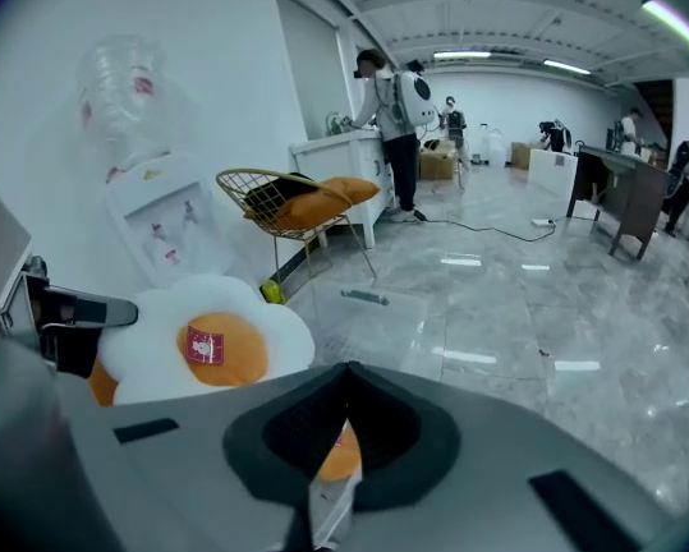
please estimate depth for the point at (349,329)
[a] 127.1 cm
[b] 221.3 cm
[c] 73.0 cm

c

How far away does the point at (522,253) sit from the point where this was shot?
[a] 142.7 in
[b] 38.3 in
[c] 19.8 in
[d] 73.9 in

b

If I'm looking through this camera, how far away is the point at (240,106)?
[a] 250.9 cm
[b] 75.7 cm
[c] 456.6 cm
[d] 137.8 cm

b

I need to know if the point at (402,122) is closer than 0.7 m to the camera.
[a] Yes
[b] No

b

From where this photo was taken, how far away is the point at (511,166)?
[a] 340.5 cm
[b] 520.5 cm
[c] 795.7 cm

a

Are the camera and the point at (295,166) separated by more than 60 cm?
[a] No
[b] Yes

b

